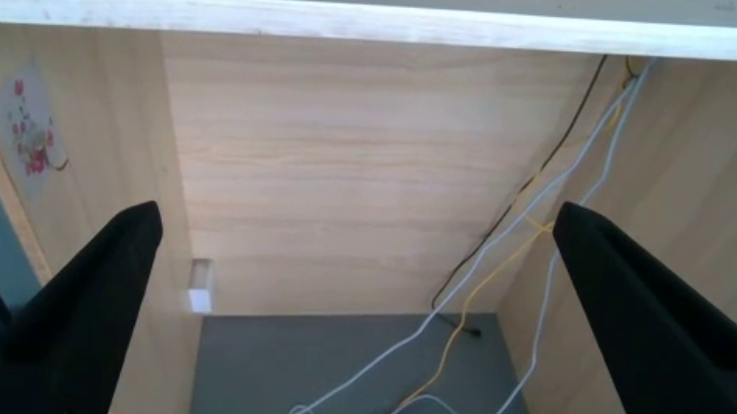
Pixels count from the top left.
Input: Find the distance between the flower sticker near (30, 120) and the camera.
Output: 36.1 centimetres
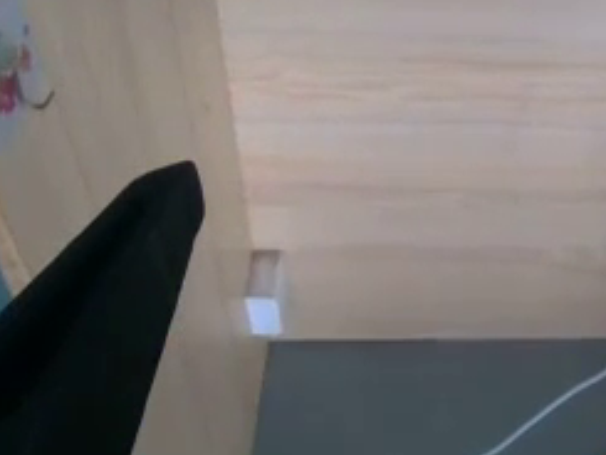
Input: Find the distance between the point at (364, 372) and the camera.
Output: 122.2 centimetres
